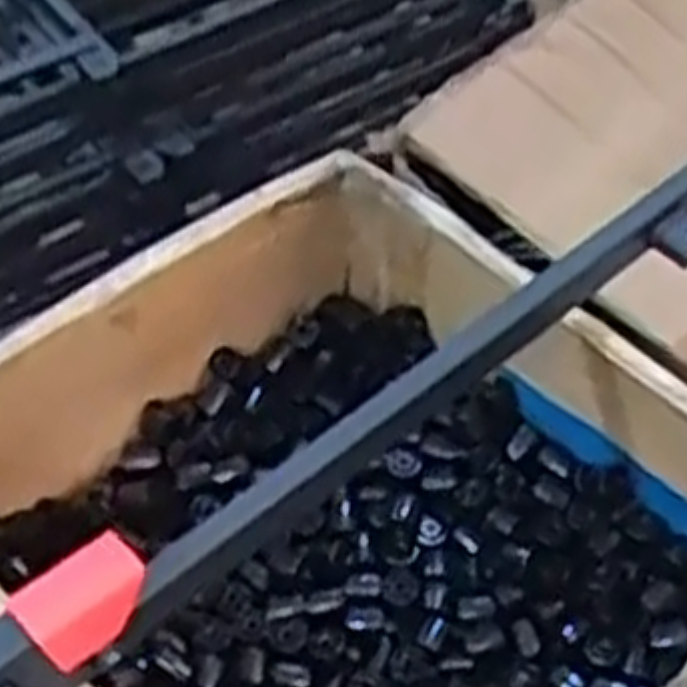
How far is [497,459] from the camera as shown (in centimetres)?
87.8

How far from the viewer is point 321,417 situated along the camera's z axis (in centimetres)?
92.9

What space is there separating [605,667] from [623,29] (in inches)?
18.77

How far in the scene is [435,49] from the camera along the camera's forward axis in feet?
6.484

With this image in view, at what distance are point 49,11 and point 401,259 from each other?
80.3 centimetres

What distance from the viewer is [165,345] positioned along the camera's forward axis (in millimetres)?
892

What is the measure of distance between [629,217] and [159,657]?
358mm

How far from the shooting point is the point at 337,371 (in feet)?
3.083

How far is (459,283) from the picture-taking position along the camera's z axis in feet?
2.864

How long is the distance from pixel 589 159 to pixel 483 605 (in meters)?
0.348

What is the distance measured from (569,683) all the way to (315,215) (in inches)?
13.13

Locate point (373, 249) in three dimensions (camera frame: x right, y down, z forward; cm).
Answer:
(2.0, -6.0, 94.4)

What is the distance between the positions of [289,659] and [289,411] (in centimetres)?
17.9

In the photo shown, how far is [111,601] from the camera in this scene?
2.006 ft

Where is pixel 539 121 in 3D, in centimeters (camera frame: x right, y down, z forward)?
(13.7, -15.4, 101.1)

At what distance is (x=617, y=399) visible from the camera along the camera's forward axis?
0.809 metres

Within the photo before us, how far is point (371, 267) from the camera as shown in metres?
0.960

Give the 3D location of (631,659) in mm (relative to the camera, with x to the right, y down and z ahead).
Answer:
(163, 179, 797)
